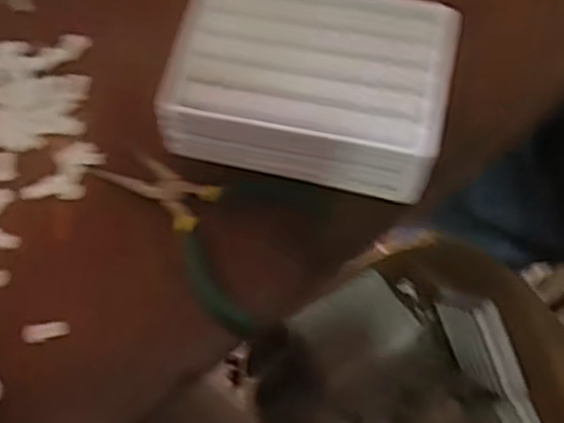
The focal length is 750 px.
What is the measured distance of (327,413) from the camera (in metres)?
0.871

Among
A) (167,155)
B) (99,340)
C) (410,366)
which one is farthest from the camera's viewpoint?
(410,366)

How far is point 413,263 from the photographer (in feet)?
3.104

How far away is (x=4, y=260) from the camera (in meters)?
0.379

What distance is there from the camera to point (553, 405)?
88.1 cm

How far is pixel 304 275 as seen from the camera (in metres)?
0.390

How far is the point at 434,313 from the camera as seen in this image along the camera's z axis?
37.17 inches

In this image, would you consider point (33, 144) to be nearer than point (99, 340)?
No

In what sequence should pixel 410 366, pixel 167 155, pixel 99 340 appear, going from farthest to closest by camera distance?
pixel 410 366 → pixel 167 155 → pixel 99 340

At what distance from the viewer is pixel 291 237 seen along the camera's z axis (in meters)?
0.399

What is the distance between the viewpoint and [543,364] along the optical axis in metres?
0.875

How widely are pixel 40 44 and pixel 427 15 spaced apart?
219 millimetres

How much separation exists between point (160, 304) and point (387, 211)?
13.2 centimetres

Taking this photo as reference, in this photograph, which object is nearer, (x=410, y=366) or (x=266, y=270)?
(x=266, y=270)

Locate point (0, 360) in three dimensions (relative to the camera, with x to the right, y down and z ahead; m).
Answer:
(-0.140, 0.073, 0.354)

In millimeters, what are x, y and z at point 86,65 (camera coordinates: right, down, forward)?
(-115, -84, 437)

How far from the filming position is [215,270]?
38.0 centimetres

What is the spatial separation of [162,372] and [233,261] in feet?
0.221

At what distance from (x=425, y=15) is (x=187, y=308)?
0.194 m

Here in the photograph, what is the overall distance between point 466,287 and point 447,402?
0.168 m

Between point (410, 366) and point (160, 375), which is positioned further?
point (410, 366)

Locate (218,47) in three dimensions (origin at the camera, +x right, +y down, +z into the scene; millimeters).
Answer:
(-33, -83, 389)

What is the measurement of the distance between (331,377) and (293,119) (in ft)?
1.810
